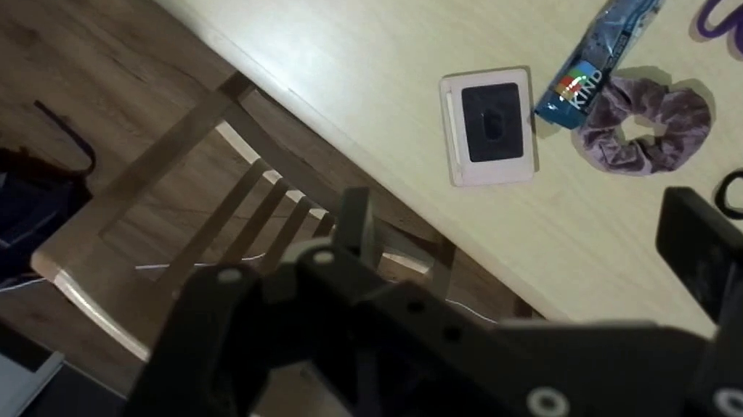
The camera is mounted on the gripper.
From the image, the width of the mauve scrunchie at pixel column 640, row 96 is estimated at 104 millimeters.
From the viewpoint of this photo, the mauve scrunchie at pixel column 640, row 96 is 463 millimeters away.
